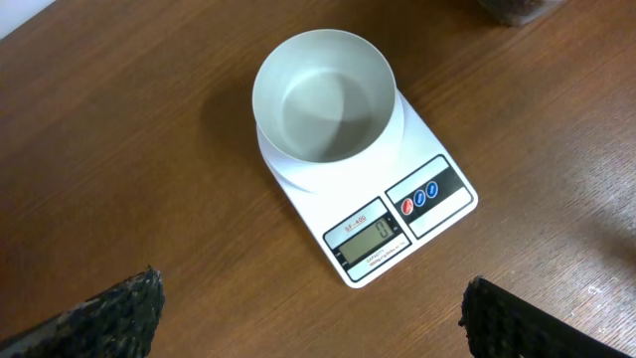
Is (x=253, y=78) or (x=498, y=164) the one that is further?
(x=253, y=78)

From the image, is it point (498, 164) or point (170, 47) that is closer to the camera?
point (498, 164)

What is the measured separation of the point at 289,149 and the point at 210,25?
8.38 inches

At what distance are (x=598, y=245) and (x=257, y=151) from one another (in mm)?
351

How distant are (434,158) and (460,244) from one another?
88 millimetres

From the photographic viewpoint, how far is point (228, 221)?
0.34 metres

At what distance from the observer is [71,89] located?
393 mm

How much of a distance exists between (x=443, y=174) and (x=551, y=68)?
17.3cm

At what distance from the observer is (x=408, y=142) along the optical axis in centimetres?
31.7

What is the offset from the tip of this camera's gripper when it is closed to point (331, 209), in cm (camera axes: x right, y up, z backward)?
(1.3, 0.5, -21.7)

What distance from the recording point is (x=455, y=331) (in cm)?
30.4

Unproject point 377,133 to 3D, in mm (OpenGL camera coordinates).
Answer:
(49, 38, -271)

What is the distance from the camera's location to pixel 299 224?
1.101 feet

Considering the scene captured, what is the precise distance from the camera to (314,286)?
0.32 metres

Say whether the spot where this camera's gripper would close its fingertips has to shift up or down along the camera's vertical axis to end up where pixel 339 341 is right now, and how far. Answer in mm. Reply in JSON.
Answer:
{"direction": "down", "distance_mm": 123}

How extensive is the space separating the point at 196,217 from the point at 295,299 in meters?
0.14

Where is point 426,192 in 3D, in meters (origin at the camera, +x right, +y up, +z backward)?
(0.104, -0.012, -0.311)

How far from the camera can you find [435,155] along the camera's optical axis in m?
0.31

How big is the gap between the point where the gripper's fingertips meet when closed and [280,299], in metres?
0.25

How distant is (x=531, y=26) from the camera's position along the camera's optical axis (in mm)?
351

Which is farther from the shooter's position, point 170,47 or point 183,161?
point 170,47

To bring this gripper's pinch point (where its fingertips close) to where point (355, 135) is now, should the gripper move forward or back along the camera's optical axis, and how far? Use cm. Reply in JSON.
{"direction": "forward", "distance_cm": 20.5}

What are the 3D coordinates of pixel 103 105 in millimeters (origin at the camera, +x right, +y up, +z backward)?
(-258, 89, -385)

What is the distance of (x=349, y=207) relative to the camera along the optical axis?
0.31 meters

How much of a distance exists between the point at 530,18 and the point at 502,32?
0.094 ft
